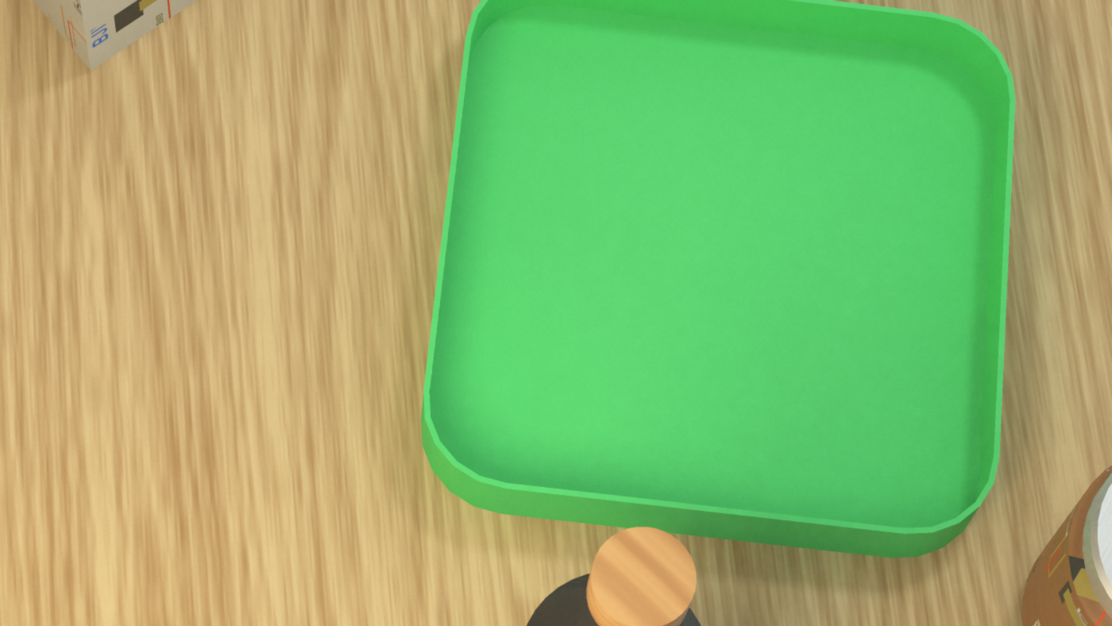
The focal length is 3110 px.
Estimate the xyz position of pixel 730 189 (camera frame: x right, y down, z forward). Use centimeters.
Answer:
(6.6, -4.7, 117.8)

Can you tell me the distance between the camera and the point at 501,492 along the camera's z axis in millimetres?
1105

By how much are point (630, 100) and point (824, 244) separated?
9.3 cm

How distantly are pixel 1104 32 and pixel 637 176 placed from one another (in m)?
0.197

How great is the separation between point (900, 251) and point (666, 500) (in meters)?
0.135

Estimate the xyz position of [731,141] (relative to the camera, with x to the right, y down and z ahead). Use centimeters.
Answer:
(6.7, -6.5, 118.6)

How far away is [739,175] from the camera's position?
118.1 cm

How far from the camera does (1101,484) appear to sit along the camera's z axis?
1059mm

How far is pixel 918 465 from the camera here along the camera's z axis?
3.750 feet

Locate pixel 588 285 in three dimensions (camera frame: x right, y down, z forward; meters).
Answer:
(0.012, -0.010, 1.160)

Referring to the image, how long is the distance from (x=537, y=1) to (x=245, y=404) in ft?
0.646

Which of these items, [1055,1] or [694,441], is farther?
[1055,1]

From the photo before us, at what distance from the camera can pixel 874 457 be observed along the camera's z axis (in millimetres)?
1143

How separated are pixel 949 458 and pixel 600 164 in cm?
17.2

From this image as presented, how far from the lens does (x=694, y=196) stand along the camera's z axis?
117.6 centimetres

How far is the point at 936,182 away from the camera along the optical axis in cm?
118.6

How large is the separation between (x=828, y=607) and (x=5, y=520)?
0.298 m

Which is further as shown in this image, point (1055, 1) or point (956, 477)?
point (1055, 1)

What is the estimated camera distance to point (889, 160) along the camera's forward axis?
1187 mm

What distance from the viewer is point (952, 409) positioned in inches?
45.35
